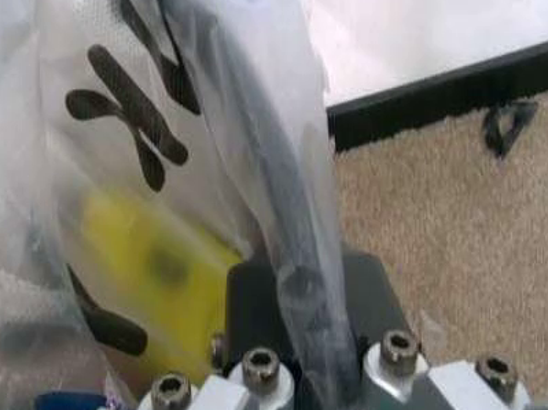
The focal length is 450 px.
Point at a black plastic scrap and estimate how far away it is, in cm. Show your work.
Position in the image: (518, 111)
Edge pixels: (487, 146), (521, 101)
Size in the image = sqrt((521 - 487)**2 + (146 - 101)**2) = 56 px
Real size ~ 6.4 cm
Distance = focal length * real size / size in the image = 450 * 6.4 / 56 = 51.4 cm
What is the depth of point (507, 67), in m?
0.488
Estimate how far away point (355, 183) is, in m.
0.503
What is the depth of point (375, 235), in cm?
46.8
